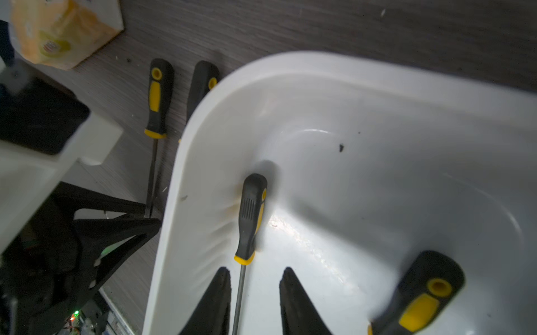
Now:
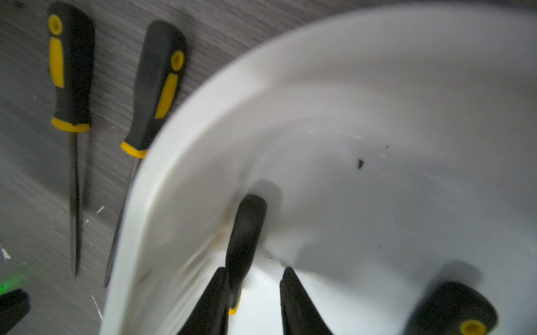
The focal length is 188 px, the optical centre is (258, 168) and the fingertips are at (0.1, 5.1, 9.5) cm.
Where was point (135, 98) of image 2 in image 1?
[187, 110]
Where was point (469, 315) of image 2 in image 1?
[436, 275]
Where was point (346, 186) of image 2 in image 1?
[332, 165]
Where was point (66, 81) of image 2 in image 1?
[160, 107]
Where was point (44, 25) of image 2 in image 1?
[144, 72]
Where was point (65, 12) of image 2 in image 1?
[163, 66]
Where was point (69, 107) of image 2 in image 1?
[158, 123]
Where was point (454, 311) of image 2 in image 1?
[425, 274]
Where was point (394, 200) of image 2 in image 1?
[371, 176]
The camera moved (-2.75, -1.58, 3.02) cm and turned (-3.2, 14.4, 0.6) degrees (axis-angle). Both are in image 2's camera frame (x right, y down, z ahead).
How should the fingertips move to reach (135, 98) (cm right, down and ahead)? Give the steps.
In image 1: (187, 110)
Lens distortion: small, but non-square pixels can throw off triangulation
Depth ≈ 9.2 cm
Right of the camera ≈ -6.0 cm
Down from the camera ≈ -3.2 cm
Offset = (right, down, depth) − fingertips = (-6.0, -3.2, 9.2) − (0.1, 5.1, 9.5) = (-6.1, -8.3, -0.3) cm
Between the fingers? no
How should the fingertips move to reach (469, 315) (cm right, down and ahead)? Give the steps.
In image 1: (436, 275)
Lens distortion: small
Without the rotation = (436, 275) rotated by (3.2, -14.4, -0.6) degrees = (360, 244)
Disparity in x = 360 − 469 = -109 px
Pixels from centre = 360 − 258 = 102 px
Depth = (focal length × move right − pixels from centre × move ahead) / disparity = (188 × (-2.75) − 102 × 3.02) / (-109) = (-517 − 308.04) / (-109) = -825.04 / (-109) = 7.6 cm
Right of the camera ≈ 8.5 cm
Down from the camera ≈ 5.5 cm
Offset = (right, down, depth) − fingertips = (8.5, 5.5, 7.6) − (0.1, 5.1, 9.5) = (8.4, 0.4, -1.9) cm
Between the fingers? no
